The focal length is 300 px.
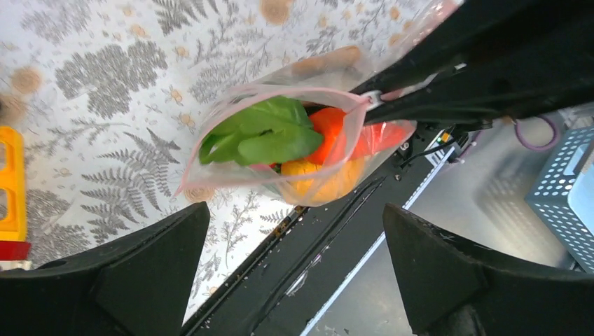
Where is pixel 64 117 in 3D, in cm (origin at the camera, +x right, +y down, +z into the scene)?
(-28.7, -6.5, 36.6)

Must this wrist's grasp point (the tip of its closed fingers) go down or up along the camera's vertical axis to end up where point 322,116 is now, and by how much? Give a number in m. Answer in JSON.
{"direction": "up", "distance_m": 0.053}

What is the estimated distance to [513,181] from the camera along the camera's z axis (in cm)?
58.4

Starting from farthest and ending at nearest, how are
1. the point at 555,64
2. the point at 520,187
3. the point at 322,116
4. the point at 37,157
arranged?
the point at 520,187 > the point at 37,157 > the point at 322,116 > the point at 555,64

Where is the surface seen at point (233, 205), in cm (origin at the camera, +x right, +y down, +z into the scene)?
(-9.1, 4.8, 42.3)

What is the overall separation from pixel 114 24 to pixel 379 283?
53.3 centimetres

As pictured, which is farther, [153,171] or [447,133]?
[447,133]

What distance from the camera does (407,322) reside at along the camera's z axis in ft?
1.629

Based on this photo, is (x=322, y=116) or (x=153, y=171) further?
(x=153, y=171)

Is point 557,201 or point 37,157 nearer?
point 37,157

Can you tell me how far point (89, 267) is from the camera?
68mm

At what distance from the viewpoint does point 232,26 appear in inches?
17.05

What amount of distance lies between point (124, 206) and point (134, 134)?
95 millimetres

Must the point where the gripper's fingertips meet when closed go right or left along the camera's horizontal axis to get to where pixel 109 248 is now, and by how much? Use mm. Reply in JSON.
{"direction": "left", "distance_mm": 54}

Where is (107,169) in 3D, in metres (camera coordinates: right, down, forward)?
(-0.241, -0.002, 0.377)

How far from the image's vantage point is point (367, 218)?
1.580 ft

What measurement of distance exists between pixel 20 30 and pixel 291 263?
0.451 metres

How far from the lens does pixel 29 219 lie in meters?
0.351

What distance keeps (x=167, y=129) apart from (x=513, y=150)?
0.626m

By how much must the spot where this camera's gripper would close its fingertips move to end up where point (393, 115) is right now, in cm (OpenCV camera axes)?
(5.4, -4.9, 1.5)

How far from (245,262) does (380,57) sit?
39.3 cm

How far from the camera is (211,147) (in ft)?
0.549

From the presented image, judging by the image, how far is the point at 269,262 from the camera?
43.3 cm

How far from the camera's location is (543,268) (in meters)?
0.077

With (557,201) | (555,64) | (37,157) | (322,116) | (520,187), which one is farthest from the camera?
(520,187)

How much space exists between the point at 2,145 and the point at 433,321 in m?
0.464

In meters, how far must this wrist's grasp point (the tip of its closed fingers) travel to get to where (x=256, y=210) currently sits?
0.292
